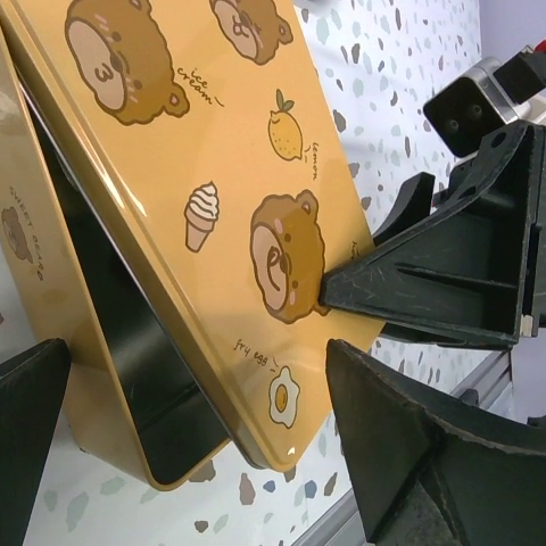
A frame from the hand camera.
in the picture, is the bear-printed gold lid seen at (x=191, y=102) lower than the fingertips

No.

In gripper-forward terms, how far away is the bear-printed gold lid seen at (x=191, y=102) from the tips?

2.3 in.

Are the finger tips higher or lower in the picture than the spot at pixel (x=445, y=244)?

Lower.

